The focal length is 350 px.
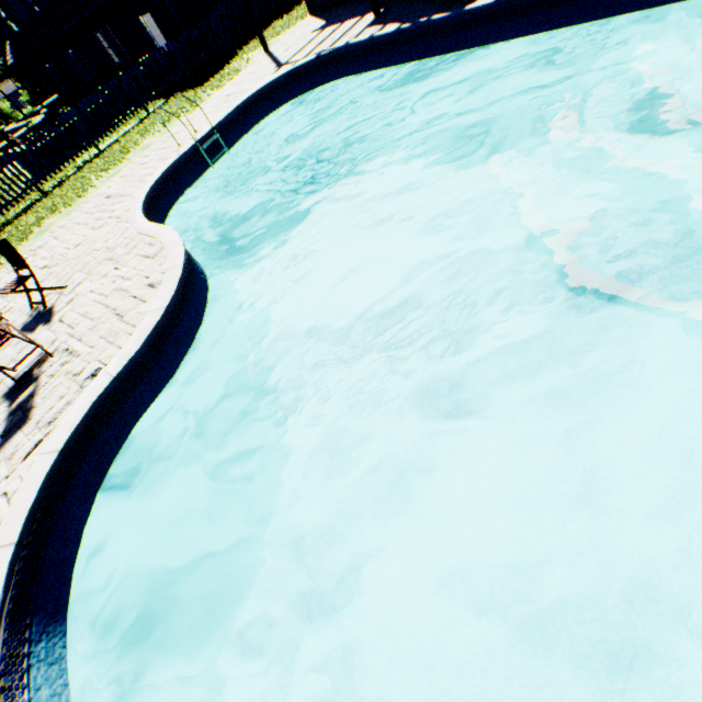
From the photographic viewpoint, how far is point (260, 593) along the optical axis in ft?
15.6

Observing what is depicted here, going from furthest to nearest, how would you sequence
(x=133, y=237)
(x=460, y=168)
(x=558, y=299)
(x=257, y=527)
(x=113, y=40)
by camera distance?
(x=113, y=40), (x=460, y=168), (x=133, y=237), (x=558, y=299), (x=257, y=527)

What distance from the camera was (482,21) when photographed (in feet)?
24.9

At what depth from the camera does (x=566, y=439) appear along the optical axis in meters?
4.52

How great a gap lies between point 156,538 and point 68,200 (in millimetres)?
10752

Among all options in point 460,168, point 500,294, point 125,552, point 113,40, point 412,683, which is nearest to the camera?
point 412,683

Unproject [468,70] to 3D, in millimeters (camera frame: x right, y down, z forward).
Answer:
(2834, -6737, 8438)

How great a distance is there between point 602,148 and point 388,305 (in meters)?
4.71

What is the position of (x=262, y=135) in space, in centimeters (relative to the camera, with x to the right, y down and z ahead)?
(-269, -657, 1070)

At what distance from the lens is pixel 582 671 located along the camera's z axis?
3350mm

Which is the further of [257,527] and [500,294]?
[500,294]

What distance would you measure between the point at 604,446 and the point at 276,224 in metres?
9.51

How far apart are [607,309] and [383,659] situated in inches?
219

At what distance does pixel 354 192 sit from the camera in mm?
9914

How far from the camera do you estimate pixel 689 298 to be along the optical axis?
4.75 meters

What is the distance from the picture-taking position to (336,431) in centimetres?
576

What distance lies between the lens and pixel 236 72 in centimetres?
1272

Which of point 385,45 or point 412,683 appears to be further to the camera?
point 385,45

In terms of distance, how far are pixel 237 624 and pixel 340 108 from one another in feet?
41.8

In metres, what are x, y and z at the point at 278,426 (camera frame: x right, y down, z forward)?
(-1.30, 1.33, 6.23)

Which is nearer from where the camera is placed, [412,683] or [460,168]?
[412,683]

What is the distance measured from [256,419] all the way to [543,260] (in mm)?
5944

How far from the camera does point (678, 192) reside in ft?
17.1
